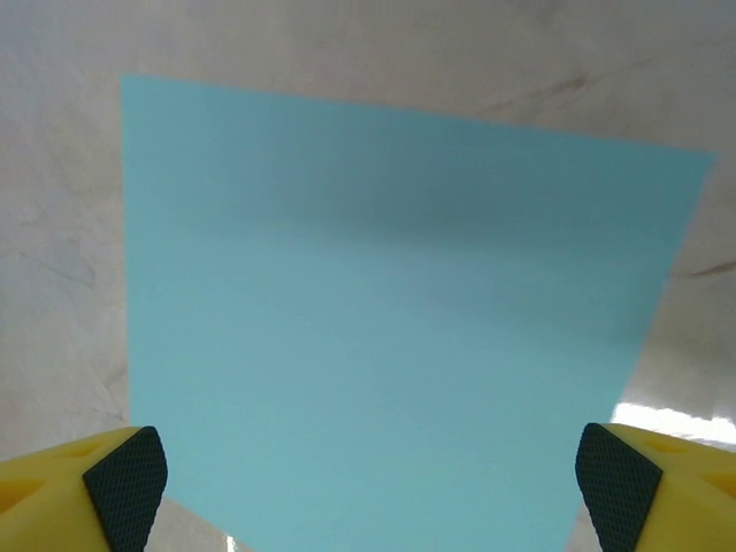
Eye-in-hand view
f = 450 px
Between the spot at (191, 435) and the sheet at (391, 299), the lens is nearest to the sheet at (391, 299).
